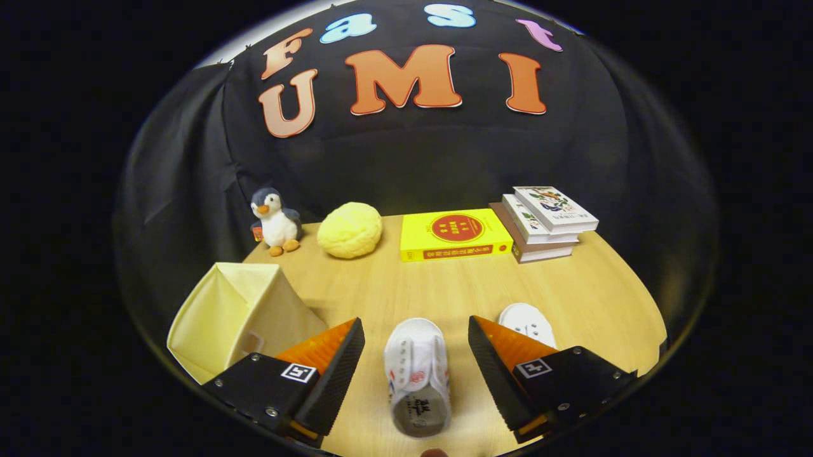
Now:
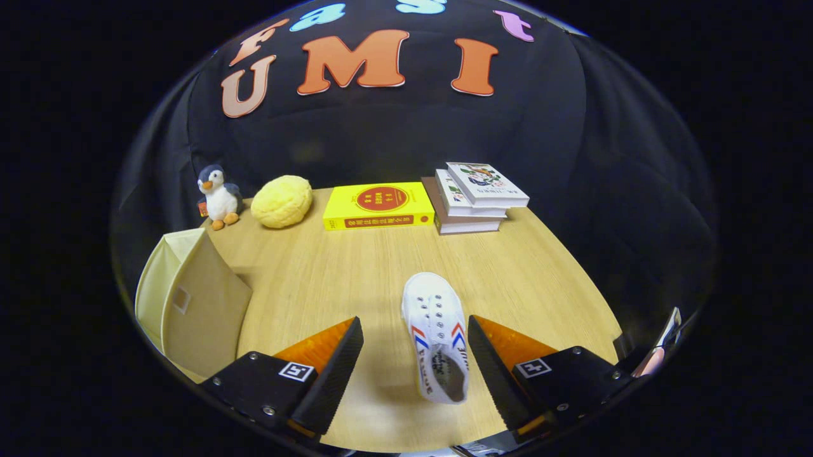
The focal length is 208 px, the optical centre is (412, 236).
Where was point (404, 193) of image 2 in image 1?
[479, 221]
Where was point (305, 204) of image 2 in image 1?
[378, 233]
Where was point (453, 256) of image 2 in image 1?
[535, 285]
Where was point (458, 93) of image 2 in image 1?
[514, 112]
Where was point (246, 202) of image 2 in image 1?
[306, 227]
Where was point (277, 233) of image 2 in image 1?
[348, 264]
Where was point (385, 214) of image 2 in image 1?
[464, 245]
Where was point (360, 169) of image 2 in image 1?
[424, 194]
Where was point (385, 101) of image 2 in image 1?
[446, 122]
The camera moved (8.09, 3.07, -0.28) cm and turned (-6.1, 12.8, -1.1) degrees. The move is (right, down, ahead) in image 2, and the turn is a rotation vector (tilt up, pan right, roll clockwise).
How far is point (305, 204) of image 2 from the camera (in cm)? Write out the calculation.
In image 1: (378, 233)
Lens distortion: too large to triangulate
Estimated depth ≈ 49.5 cm
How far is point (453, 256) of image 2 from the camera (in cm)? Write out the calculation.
In image 1: (535, 285)
Lens distortion: too large to triangulate
Estimated depth ≈ 44.0 cm
